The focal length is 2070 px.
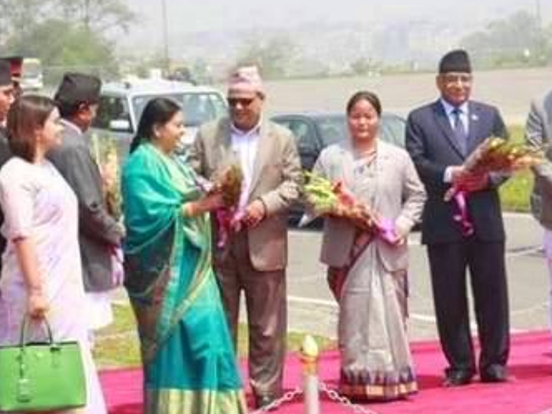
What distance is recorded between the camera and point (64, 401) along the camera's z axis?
28.4 feet

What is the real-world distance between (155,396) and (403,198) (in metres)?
1.76

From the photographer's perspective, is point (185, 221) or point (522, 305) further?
point (522, 305)

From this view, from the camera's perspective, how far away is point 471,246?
37.4 feet

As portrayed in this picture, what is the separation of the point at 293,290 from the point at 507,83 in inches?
2438

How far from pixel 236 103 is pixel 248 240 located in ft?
2.31

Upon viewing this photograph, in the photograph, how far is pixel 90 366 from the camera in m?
9.09

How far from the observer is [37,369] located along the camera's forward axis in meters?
8.63

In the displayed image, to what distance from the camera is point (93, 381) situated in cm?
914

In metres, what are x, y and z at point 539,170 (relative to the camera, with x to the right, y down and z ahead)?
(1.45, -0.20, 11.41)

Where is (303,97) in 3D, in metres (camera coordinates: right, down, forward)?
(1.03, -4.10, 77.47)

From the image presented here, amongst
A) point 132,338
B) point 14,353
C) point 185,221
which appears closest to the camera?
point 14,353

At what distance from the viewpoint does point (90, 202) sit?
992 centimetres

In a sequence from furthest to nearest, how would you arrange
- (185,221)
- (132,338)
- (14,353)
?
1. (132,338)
2. (185,221)
3. (14,353)

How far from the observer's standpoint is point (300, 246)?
22.6m

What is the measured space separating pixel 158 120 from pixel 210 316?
0.99m

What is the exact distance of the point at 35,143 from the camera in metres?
8.90

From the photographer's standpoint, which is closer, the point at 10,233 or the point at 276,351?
the point at 10,233

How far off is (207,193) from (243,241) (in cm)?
50

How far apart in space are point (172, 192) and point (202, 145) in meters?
0.68

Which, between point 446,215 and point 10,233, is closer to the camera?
point 10,233

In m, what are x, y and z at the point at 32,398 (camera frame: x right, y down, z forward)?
(-1.00, 0.79, 8.61)

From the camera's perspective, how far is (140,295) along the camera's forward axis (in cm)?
1026
